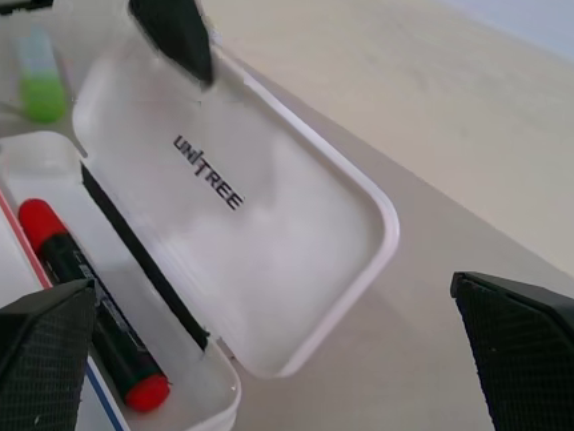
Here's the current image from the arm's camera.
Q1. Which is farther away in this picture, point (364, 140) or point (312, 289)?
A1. point (364, 140)

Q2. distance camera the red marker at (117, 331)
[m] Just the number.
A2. 0.194

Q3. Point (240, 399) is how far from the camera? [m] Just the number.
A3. 0.209

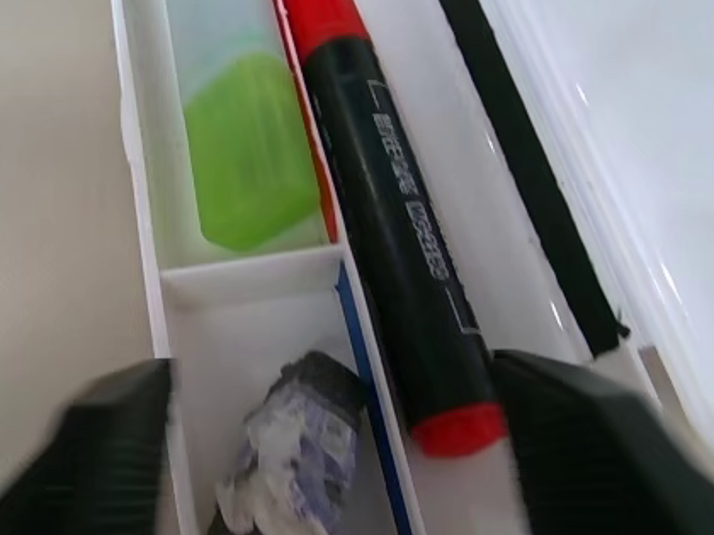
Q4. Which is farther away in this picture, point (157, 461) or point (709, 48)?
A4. point (709, 48)

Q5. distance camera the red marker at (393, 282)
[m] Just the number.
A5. 0.127

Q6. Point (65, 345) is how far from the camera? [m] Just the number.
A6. 0.135

